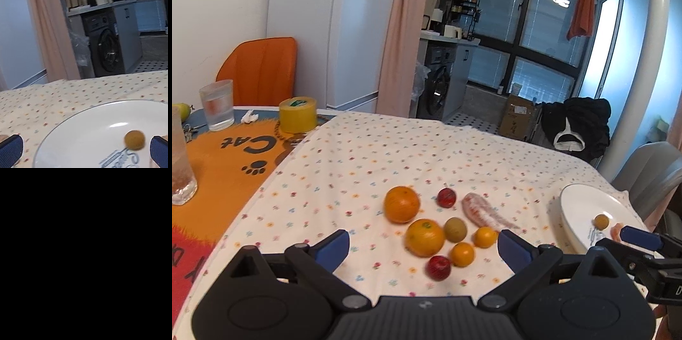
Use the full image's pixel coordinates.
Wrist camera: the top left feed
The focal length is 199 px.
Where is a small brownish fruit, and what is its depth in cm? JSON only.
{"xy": [134, 140], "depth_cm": 24.4}
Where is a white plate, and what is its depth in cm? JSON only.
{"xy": [69, 126], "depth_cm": 28.6}
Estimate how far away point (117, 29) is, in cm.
207.9
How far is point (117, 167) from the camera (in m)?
0.23
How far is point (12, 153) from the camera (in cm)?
11.0
